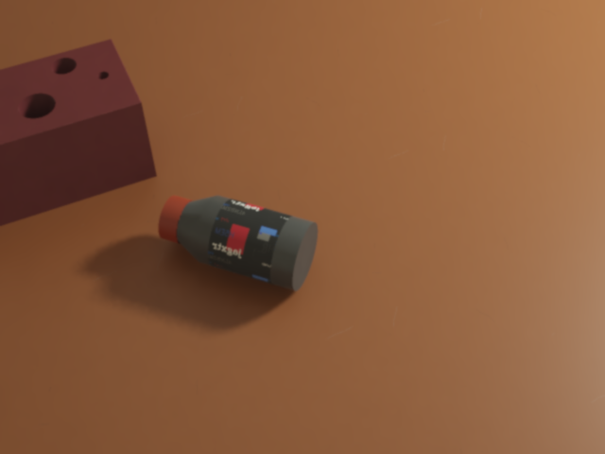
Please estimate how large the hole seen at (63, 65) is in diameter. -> About 1.8 centimetres.
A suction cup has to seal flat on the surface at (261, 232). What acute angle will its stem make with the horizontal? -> About 72 deg.
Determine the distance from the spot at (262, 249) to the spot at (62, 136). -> About 15.5 centimetres.
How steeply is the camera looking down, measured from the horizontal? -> About 50 deg.
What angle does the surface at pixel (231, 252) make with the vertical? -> About 27 deg.
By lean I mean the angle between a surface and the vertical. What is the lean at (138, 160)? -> About 0 deg.
